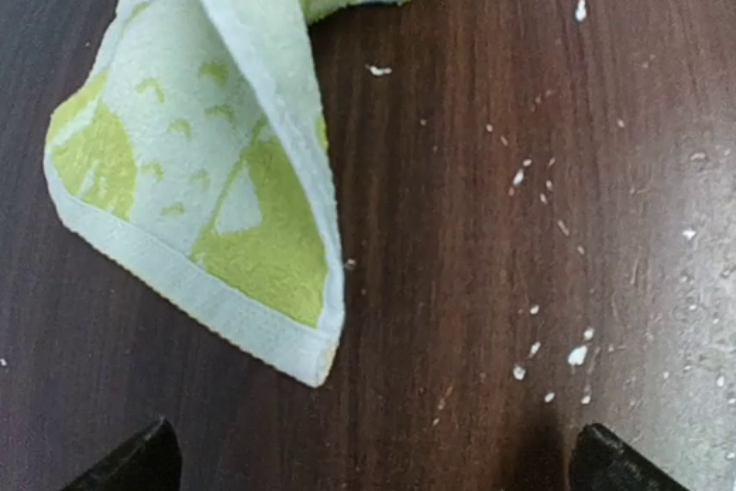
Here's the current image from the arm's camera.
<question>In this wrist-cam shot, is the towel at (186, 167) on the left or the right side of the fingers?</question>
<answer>Left</answer>
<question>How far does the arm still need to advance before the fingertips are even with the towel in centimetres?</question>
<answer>7.8 cm</answer>
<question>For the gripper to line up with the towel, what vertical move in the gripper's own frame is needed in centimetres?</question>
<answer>3.9 cm up</answer>
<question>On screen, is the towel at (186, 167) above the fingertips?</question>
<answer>Yes</answer>
